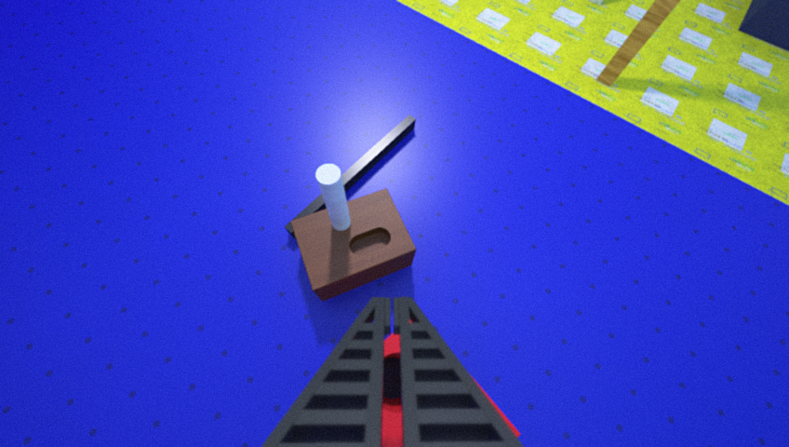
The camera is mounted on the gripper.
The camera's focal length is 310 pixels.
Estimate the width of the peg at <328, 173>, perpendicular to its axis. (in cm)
1.4 cm
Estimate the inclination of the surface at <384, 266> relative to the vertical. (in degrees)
1°
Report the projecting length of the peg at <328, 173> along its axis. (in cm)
6.5 cm
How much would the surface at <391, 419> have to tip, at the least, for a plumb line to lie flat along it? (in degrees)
90°
